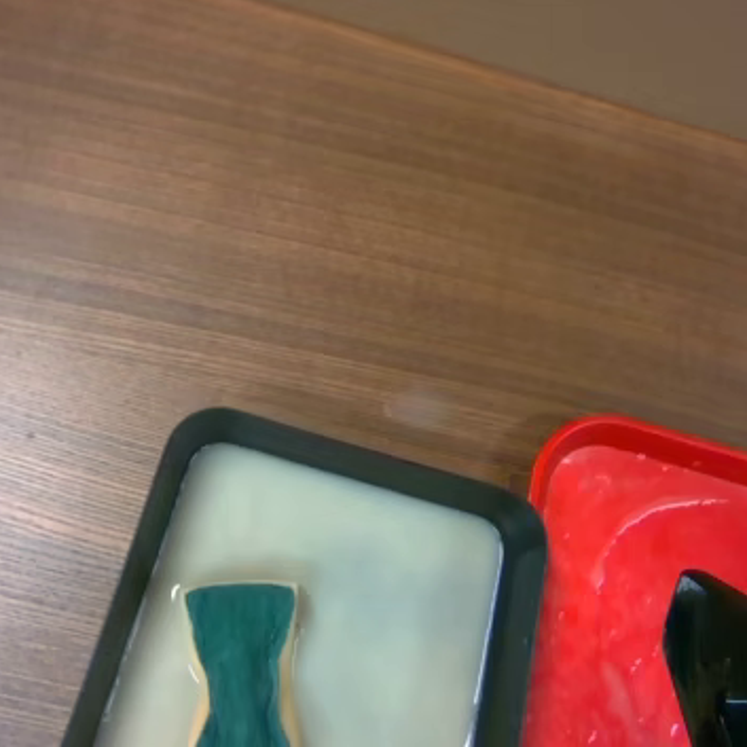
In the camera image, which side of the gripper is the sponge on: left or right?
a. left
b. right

a

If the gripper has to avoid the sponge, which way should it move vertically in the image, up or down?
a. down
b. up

b

